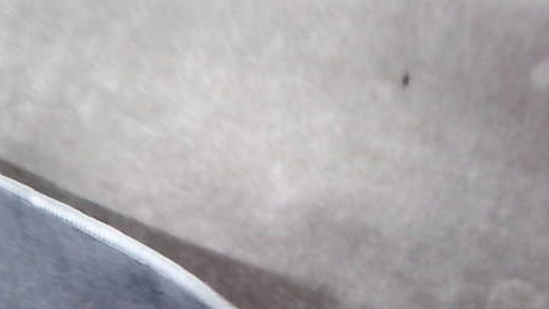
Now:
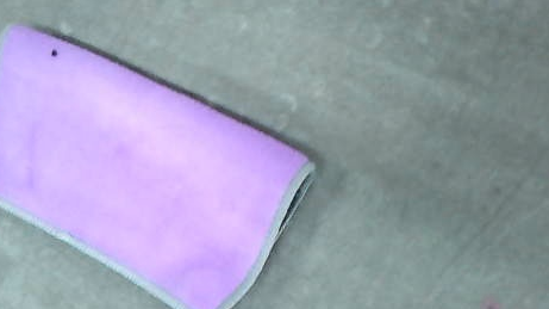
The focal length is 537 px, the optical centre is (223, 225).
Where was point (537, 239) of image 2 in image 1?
out of view
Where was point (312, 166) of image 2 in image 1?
out of view
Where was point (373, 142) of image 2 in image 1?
out of view
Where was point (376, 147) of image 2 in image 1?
out of view
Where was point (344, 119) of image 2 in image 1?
out of view
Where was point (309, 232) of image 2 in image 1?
out of view
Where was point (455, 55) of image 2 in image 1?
out of view
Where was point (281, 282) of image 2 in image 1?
out of view
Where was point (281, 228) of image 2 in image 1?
out of view
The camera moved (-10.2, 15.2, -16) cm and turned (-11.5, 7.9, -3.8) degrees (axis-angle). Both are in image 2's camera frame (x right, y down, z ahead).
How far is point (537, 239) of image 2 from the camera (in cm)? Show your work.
In image 1: out of view, so can't triangulate
Depth ≈ 28.7 cm
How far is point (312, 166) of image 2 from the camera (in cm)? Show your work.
In image 1: out of view, so can't triangulate
Depth ≈ 30.9 cm
